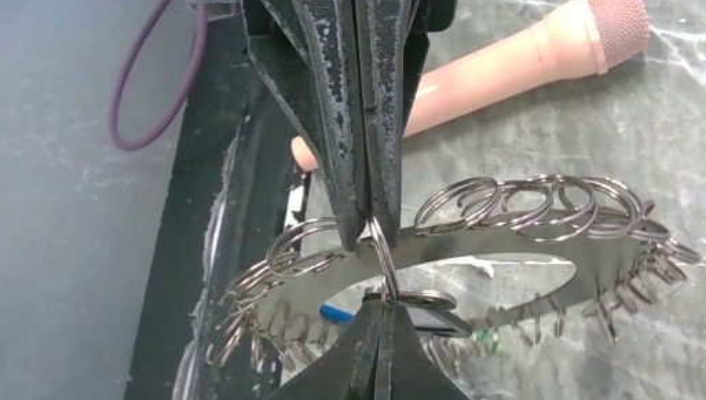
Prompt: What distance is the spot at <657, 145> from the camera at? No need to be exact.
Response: 13 in.

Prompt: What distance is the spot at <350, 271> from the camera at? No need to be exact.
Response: 6 in.

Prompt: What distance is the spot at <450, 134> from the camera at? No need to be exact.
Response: 16 in.

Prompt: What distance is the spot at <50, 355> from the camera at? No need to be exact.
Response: 18 in.

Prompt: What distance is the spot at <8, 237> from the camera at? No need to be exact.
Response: 21 in.

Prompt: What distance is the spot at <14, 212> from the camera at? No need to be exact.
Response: 21 in.

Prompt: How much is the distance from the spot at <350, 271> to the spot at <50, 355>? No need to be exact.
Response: Estimated: 16 in.

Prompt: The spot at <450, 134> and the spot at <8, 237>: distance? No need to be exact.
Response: They're about 15 in apart.

